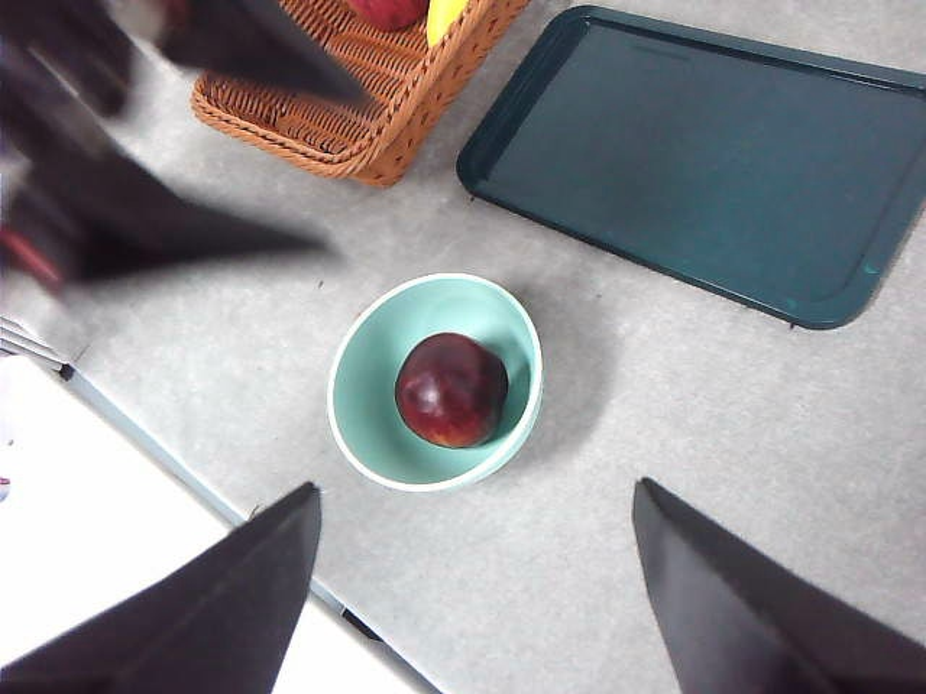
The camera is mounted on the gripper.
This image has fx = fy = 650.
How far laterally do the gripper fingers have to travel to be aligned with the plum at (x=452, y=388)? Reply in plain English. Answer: I need to move sideways to line up with the plum at (x=452, y=388), and the move is 0.5 inches to the left.
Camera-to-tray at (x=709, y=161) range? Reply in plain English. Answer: The z-distance from the camera to the tray at (x=709, y=161) is 15.3 inches.
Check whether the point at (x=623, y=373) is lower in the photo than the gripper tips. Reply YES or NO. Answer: NO.
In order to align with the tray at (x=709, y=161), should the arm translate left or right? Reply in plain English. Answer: To line up with the tray at (x=709, y=161), the gripper must shift right.
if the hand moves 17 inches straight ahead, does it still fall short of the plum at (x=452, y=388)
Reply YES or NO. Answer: NO
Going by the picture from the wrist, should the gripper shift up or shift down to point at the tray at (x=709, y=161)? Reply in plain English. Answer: To line up on the tray at (x=709, y=161), the camera view shows the gripper should go up.
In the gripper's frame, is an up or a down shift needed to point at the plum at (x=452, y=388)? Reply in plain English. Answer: For pointing at the plum at (x=452, y=388), the required vertical shift in the tool frame is down.
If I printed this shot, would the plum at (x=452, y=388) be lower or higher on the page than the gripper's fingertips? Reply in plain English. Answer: In the shot, the plum at (x=452, y=388) appears higher than the gripper's fingertips.
